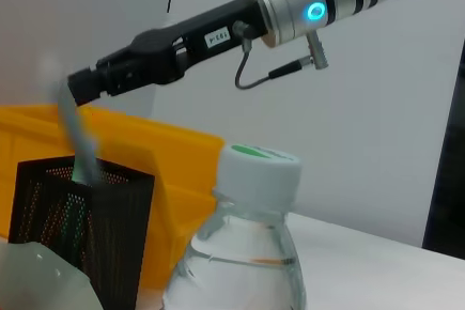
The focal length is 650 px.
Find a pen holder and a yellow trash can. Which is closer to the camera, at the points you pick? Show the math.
Pen holder: pixel (93, 226), depth ≈ 43.0 cm
Yellow trash can: pixel (181, 156), depth ≈ 65.6 cm
Comparison: 43.0 < 65.6
Answer: pen holder
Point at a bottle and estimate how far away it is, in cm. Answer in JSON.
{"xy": [235, 295], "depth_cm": 23.4}
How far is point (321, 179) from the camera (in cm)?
89.5
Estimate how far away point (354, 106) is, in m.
0.876
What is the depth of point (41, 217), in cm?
45.0
